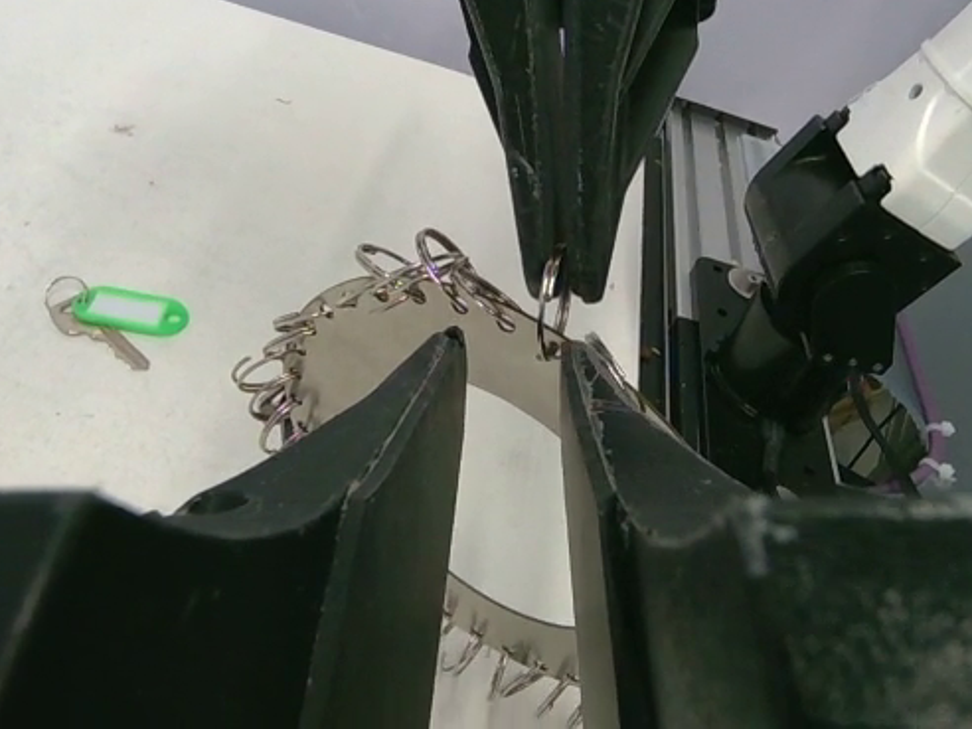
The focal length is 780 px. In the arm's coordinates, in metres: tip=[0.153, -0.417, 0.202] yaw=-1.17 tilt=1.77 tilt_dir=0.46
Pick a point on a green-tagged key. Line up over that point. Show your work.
Green-tagged key: at (123, 309)
Where the gripper would land: (368, 722)
Error right in the picture ≈ -0.142 m
Error up in the picture ≈ 0.151 m
Picture right, in the arm's axes = (cos(yaw), sin(yaw)) = (cos(-1.17), sin(-1.17)) = (0.390, -0.921)
Picture up, in the arm's axes = (-sin(yaw), cos(yaw)) = (0.921, 0.390)
Move = error right · picture right + error up · picture up = -0.142 · (0.390, -0.921) + 0.151 · (0.921, 0.390) = (0.084, 0.190) m
Target = tip + move = (0.153, -0.417) + (0.084, 0.190) = (0.237, -0.227) m
Length of the move = √(0.084² + 0.190²) = 0.208 m
Already lined up (within 0.02 m)? 0.208 ≥ 0.02, so no
